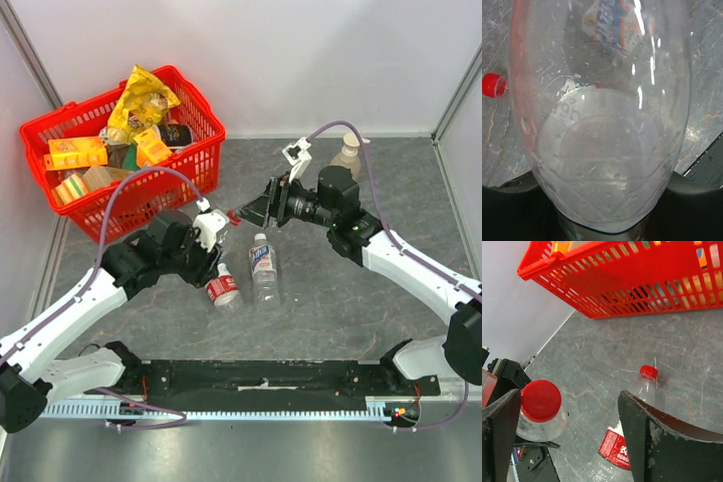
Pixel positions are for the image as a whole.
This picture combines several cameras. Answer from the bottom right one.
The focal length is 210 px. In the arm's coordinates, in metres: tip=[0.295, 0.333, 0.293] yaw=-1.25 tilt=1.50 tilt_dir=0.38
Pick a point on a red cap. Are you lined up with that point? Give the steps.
Red cap: at (648, 372)
Where the gripper would land, going straight down: (679, 455)
Error right in the picture ≈ -0.005 m
Error up in the picture ≈ 0.139 m
Picture right, in the arm's axes = (cos(yaw), sin(yaw)) = (cos(-1.25), sin(-1.25)) = (0.315, -0.949)
Picture up, in the arm's axes = (-sin(yaw), cos(yaw)) = (0.949, 0.315)
Move = error right × picture right + error up × picture up = -0.005 × (0.315, -0.949) + 0.139 × (0.949, 0.315) = (0.130, 0.049) m
Target = tip + move = (0.295, 0.333) + (0.130, 0.049) = (0.425, 0.382) m
Length of the move = √(0.130² + 0.049²) = 0.139 m
Lined up (within 0.02 m)? 0.139 ≥ 0.02, so no
